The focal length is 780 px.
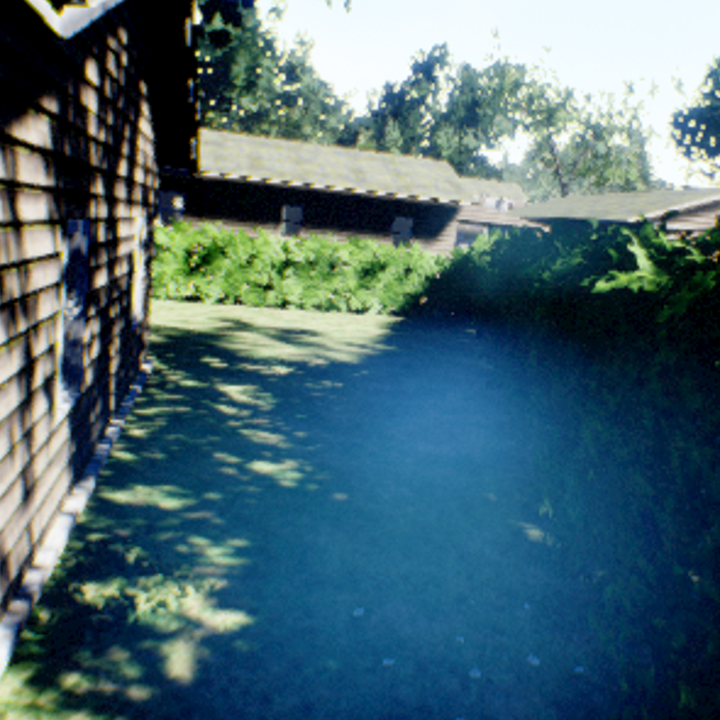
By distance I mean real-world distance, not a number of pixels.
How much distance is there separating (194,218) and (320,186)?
5577 mm

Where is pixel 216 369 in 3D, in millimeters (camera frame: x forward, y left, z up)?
(14941, 2549, -133)

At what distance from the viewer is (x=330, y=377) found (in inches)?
592

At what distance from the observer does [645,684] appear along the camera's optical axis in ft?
11.9

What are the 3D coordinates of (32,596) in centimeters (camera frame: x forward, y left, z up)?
(572, 213, -155)

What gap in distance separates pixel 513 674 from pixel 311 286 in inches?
817

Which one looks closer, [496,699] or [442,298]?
[496,699]

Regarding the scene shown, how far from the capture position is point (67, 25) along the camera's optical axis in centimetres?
321

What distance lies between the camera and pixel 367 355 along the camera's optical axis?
58.8 feet

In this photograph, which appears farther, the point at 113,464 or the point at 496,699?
the point at 113,464

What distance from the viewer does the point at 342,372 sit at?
15.6m

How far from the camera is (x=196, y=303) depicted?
25.2 metres

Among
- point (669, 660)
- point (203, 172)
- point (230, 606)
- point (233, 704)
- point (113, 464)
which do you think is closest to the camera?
point (669, 660)

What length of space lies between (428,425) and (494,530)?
4.11 meters

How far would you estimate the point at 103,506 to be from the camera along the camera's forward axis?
26.1ft

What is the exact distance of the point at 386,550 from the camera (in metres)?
7.19

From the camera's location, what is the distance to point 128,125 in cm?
941

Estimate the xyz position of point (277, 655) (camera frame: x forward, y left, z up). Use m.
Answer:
(5.43, 0.51, -1.93)

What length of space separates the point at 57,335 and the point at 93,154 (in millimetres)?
1889

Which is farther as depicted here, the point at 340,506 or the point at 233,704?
the point at 340,506

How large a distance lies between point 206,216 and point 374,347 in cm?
1809

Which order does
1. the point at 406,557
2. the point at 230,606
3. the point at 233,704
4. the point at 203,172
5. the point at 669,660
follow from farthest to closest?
the point at 203,172
the point at 406,557
the point at 230,606
the point at 233,704
the point at 669,660

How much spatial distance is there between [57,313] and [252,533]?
2595 millimetres
